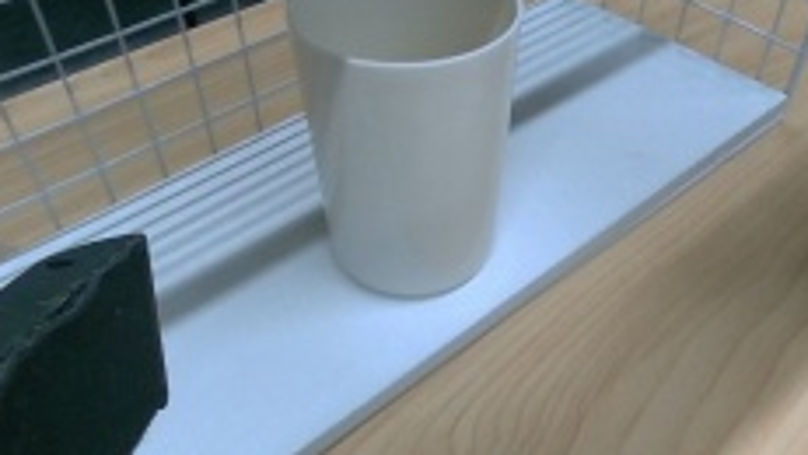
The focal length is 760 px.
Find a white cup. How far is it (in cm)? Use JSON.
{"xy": [404, 19], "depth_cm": 26.8}
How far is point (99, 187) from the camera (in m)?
0.343
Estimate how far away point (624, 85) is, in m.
0.386
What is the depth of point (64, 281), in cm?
8.3
